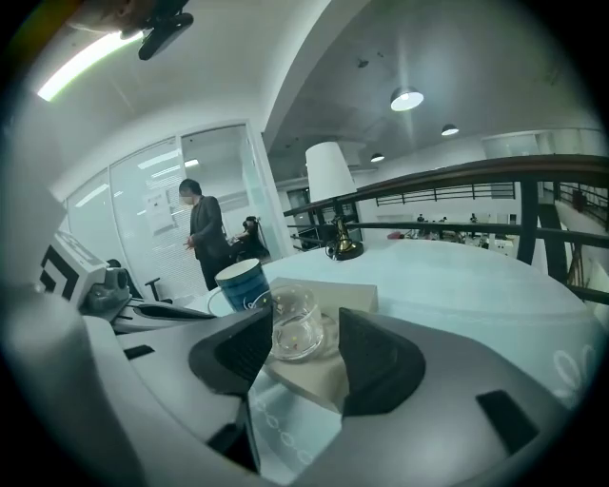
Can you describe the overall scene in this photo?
A gripper reaches over a pale tabletop in a bright indoor space, with its two dark-padded fingers on either side of a clear glass. A mug and a lamp are also on the table, and a person in dark clothing stands near glass panels on the left. A dark railing runs along the right, with a larger room and hanging ceiling lights beyond it.
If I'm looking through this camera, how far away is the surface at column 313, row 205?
Around 4.3 feet
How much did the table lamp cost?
The photo can't tell us that.
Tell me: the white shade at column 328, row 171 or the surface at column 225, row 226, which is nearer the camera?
The white shade at column 328, row 171
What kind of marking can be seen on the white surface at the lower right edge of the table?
It has a pale, petal-like or leaf-like design.
